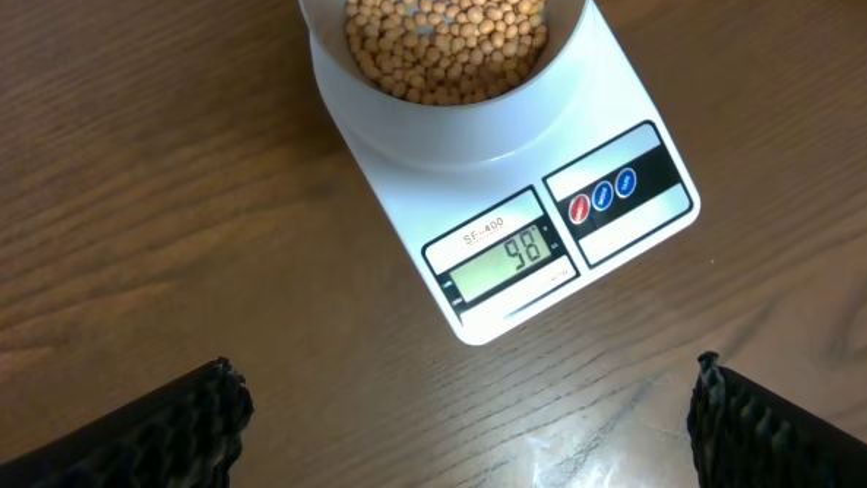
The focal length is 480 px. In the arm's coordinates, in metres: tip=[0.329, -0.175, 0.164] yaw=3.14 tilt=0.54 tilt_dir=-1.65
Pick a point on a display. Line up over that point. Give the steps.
Display: at (505, 260)
Spot straight below the gripper: (456, 316)
Offset right in the picture ≈ 0.026 m
Offset up in the picture ≈ 0.029 m
Picture right, in the arm's axes = (cos(yaw), sin(yaw)) = (cos(3.14), sin(3.14)) = (-1.000, 0.002)
Picture up, in the arm's axes = (-sin(yaw), cos(yaw)) = (-0.002, -1.000)
Move = offset right × picture right + offset up × picture up = 0.026 × (-1.000, 0.002) + 0.029 × (-0.002, -1.000) = (-0.026, -0.029) m
Target = tip + move = (0.329, -0.175) + (-0.026, -0.029) = (0.303, -0.204) m
Length of the move = √((-0.026)² + (-0.029)²) = 0.039 m
Lined up to begin with (within 0.02 m)? 0.039 ≥ 0.02, so no
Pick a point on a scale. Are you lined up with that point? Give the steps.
Scale: at (440, 197)
Spot straight below the gripper: (456, 316)
Offset right in the picture ≈ -0.008 m
Offset up in the picture ≈ 0.061 m
Picture right, in the arm's axes = (cos(yaw), sin(yaw)) = (cos(3.14), sin(3.14)) = (-1.000, 0.002)
Picture up, in the arm's axes = (-sin(yaw), cos(yaw)) = (-0.002, -1.000)
Move = offset right × picture right + offset up × picture up = -0.008 × (-1.000, 0.002) + 0.061 × (-0.002, -1.000) = (0.008, -0.061) m
Target = tip + move = (0.329, -0.175) + (0.008, -0.061) = (0.337, -0.236) m
Length of the move = √(0.008² + (-0.061)²) = 0.062 m
Lined up (within 0.02 m)? 0.062 ≥ 0.02, so no
